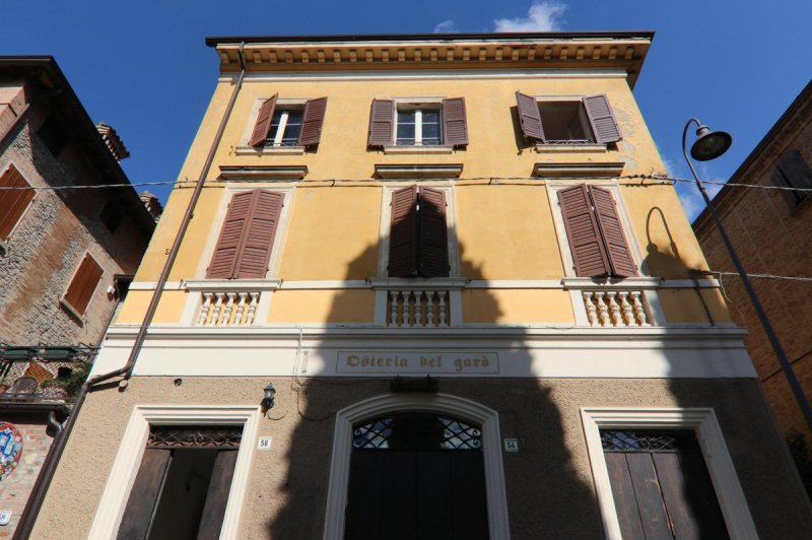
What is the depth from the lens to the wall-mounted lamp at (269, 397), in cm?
643.4
